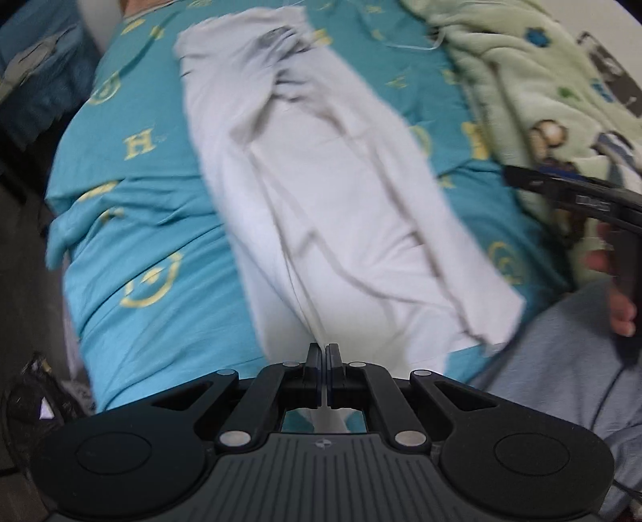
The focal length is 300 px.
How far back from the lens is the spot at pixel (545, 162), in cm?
29.1 centimeters
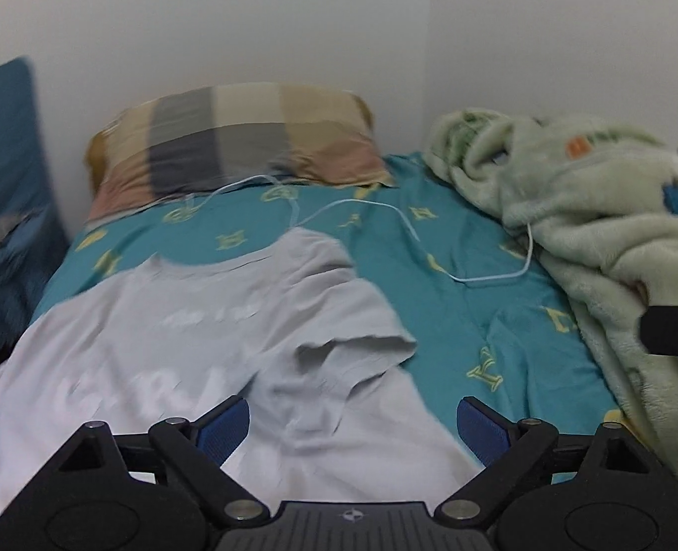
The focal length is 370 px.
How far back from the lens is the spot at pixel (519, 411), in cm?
25.4 centimeters
